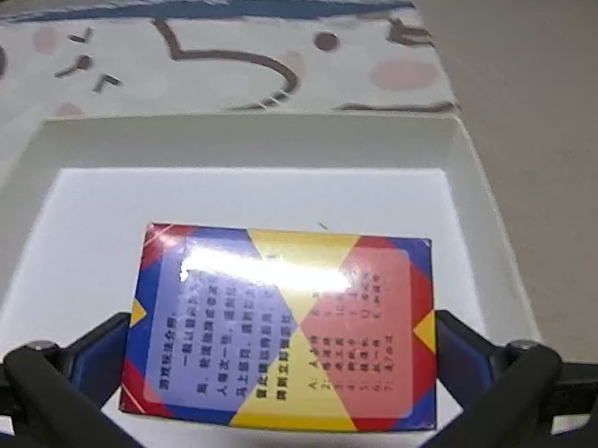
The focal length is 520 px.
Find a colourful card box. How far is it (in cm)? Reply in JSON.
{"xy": [283, 327], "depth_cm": 12.4}
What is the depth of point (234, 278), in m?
0.130
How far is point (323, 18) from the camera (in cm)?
53.3
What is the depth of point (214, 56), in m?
0.489
